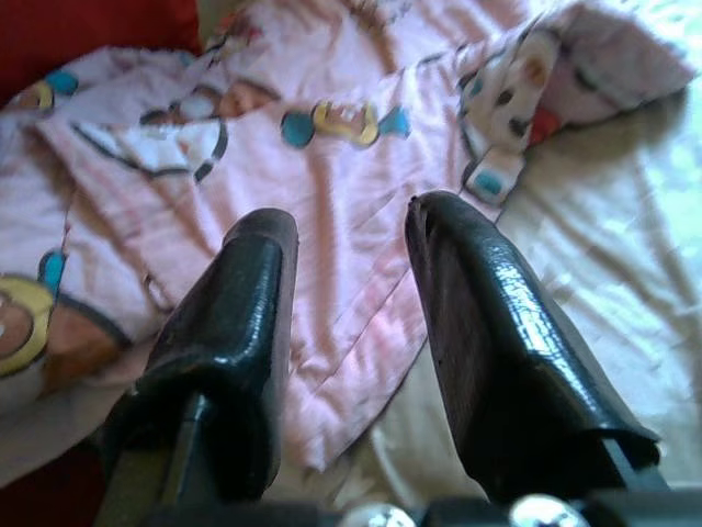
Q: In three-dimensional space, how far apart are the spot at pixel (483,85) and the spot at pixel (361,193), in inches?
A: Around 7.7 inches.
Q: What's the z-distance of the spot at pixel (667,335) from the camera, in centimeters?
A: Around 36.3 centimeters.
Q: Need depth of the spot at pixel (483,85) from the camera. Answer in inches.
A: Around 18.8 inches.
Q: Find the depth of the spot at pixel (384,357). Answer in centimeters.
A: Around 35.6 centimeters.
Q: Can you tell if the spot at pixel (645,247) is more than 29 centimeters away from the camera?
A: Yep.
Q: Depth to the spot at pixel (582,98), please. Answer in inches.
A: Around 19.7 inches.
